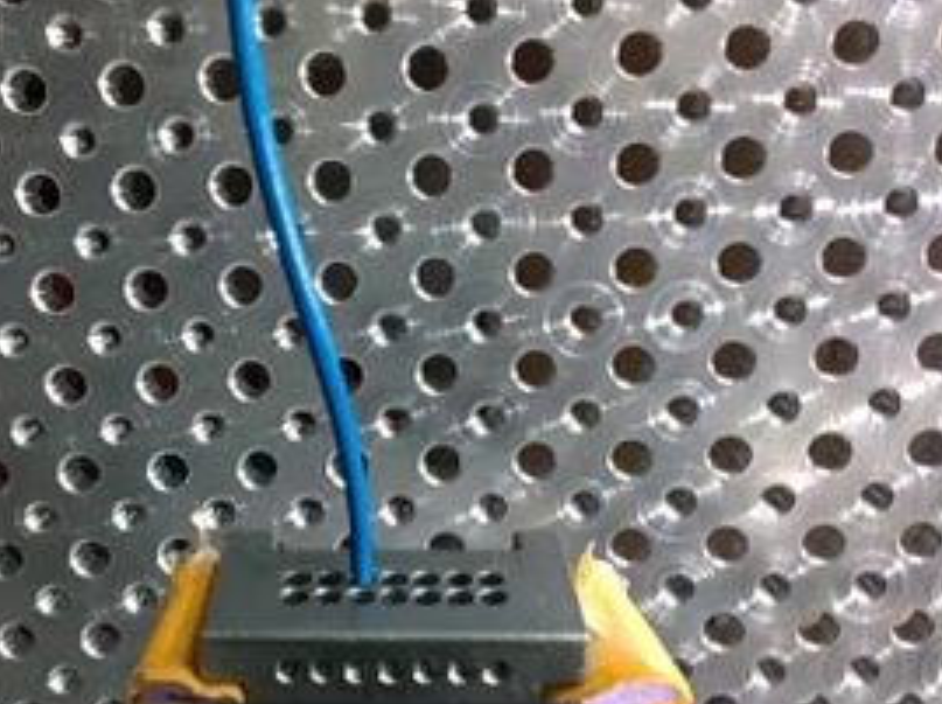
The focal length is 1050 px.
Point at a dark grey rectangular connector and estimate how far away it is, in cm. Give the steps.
Position in the image: (463, 632)
Opposite edges: (208, 618), (579, 618)
Span in pixels = 579 - 208 = 371 px
True span ≈ 3.9 cm
Distance from the camera = focal length · true span / span in pixels = 1050 · 3.9 / 371 = 11.0 cm
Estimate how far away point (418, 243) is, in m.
0.21
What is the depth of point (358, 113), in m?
0.21
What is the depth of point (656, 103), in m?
0.20
